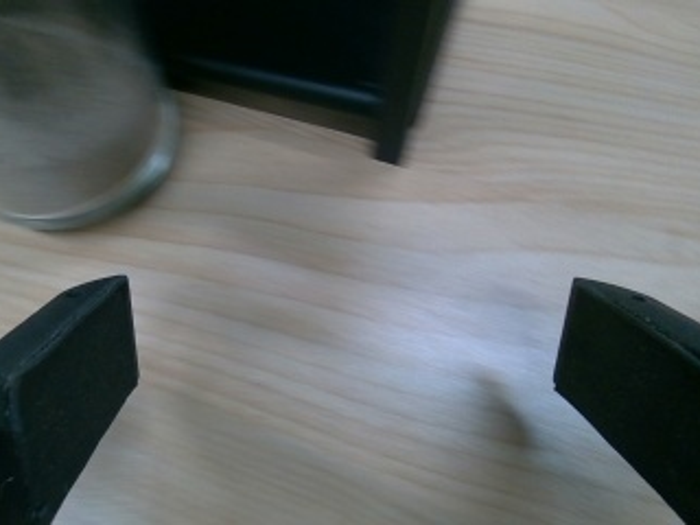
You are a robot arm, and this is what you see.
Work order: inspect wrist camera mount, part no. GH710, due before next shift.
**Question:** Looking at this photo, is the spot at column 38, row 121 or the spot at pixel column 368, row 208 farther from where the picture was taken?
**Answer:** spot at pixel column 368, row 208

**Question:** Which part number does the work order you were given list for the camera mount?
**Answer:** GH710

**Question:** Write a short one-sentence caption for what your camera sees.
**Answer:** Two dark gripper fingers hang over a pale wood-grain surface, with a round clear-rimmed object and a black object near the top.

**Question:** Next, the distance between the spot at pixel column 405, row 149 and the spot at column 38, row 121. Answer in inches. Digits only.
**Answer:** 5.2

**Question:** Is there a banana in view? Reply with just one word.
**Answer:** No

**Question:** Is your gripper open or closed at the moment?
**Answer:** It's open.

